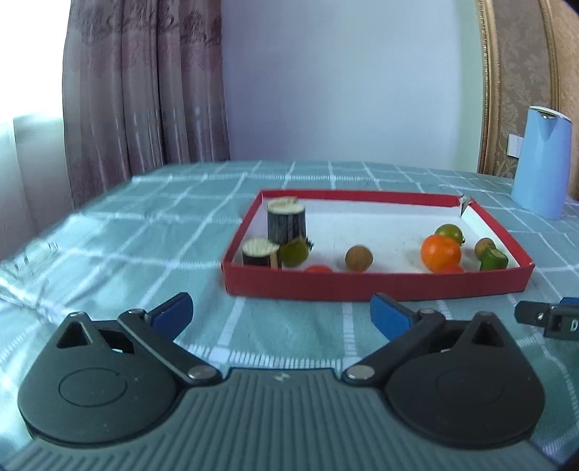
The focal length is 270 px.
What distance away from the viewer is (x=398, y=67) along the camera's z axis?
91.2 centimetres

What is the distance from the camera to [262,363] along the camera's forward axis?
165mm

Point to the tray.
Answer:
(376, 287)

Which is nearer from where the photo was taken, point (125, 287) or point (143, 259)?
point (125, 287)

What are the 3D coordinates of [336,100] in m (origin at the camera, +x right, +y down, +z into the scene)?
(0.239, -0.569, 1.083)

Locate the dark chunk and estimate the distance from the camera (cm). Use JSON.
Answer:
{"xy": [286, 221], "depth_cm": 22.9}

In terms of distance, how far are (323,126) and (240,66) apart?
52.3cm

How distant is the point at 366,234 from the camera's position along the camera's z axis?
1.041 ft

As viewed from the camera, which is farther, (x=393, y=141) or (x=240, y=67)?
(x=240, y=67)

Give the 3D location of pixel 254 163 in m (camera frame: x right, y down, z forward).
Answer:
(-0.071, -0.169, 0.678)

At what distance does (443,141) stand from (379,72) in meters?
0.401

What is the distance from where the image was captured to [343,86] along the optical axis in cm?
104.1

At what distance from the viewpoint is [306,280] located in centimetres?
20.7

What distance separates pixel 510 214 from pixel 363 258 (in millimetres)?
384

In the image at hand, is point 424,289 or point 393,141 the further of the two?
point 393,141

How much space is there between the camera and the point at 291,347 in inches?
7.00

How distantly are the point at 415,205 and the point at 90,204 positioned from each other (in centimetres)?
60.7

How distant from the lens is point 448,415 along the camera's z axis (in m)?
0.039

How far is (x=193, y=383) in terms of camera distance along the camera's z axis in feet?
0.186
